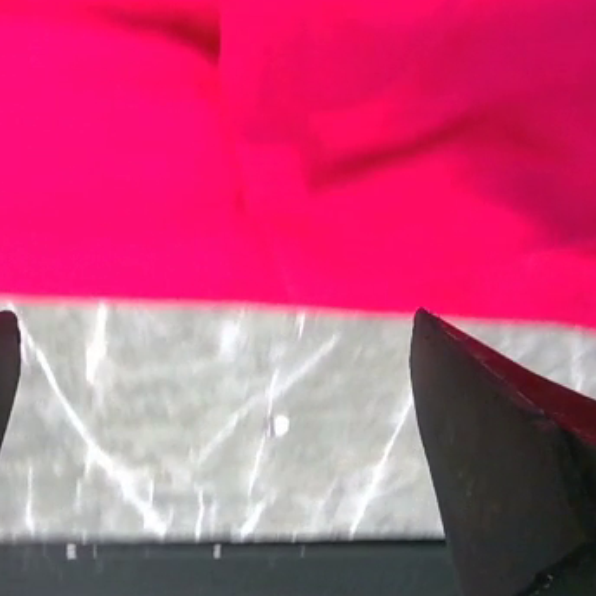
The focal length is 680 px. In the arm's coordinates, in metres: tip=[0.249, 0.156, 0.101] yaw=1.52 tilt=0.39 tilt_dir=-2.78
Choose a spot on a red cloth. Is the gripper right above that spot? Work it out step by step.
Red cloth: at (485, 99)
Going straight down, the gripper lands at: (264, 178)
Offset right in the picture ≈ 0.064 m
Offset up in the picture ≈ 0.030 m
Picture right, in the arm's axes = (cos(yaw), sin(yaw)) = (cos(1.52), sin(1.52)) = (0.051, 0.999)
Picture up, in the arm's axes = (-sin(yaw), cos(yaw)) = (-0.999, 0.051)
Move = offset right × picture right + offset up × picture up = 0.064 × (0.051, 0.999) + 0.030 × (-0.999, 0.051) = (-0.027, 0.065) m
Goal = tip + move = (0.249, 0.156) + (-0.027, 0.065) = (0.222, 0.221) m
Length of the move = √((-0.027)² + 0.065²) = 0.070 m
Lined up (within 0.02 m)? 0.070 ≥ 0.02, so no
